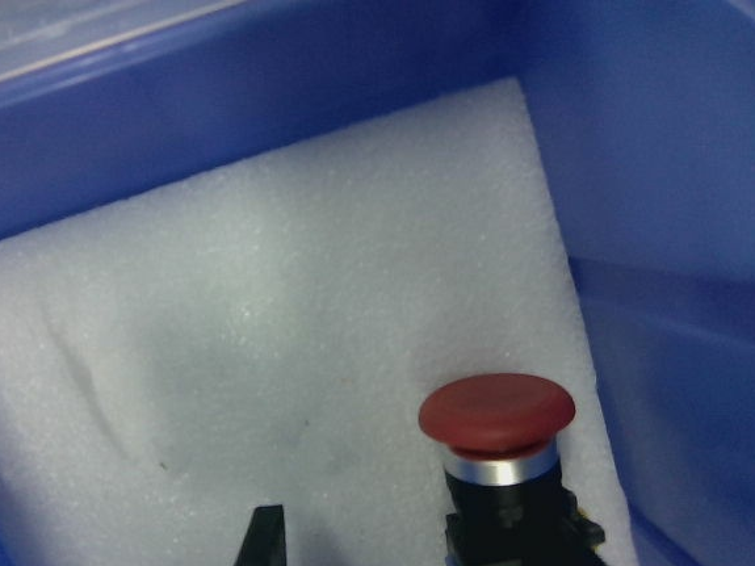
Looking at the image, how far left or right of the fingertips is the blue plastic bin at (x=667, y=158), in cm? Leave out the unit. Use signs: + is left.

-4.6

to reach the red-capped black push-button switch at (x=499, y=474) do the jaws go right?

Yes.

